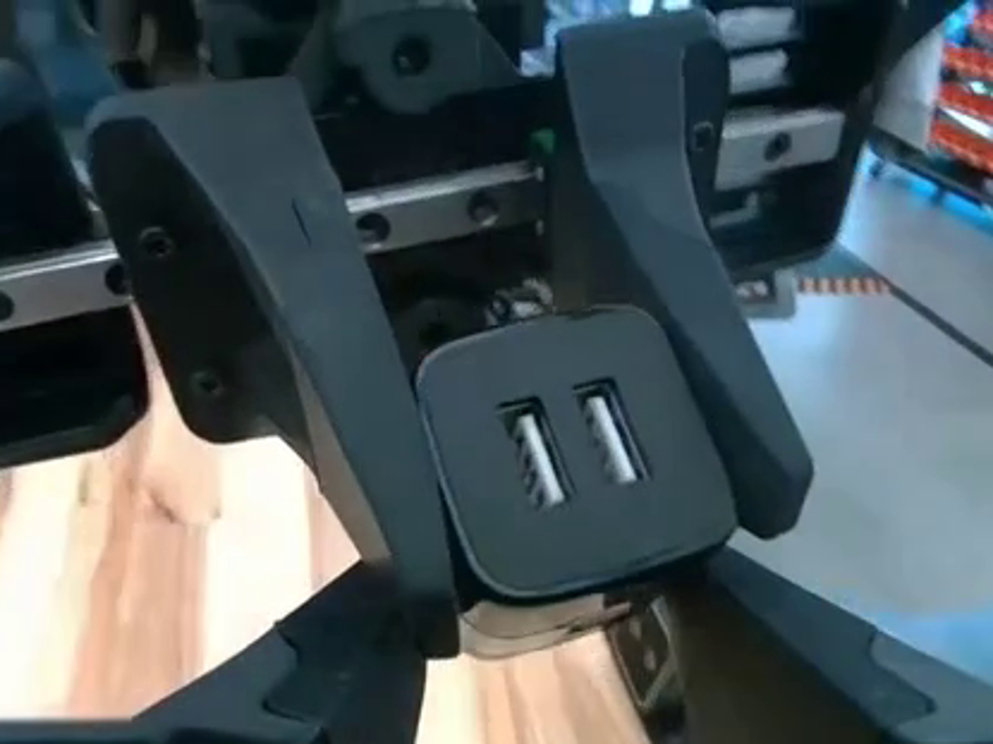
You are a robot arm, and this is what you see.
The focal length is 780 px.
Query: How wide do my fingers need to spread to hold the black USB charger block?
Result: 30 millimeters
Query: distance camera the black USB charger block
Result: 82 millimeters
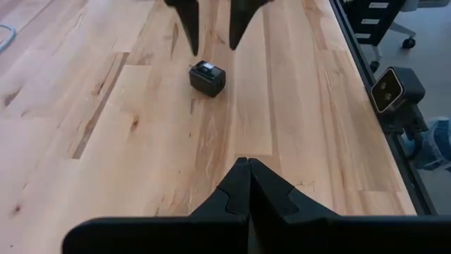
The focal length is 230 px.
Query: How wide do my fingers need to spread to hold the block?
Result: 52 millimeters
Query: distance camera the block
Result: 300 millimeters
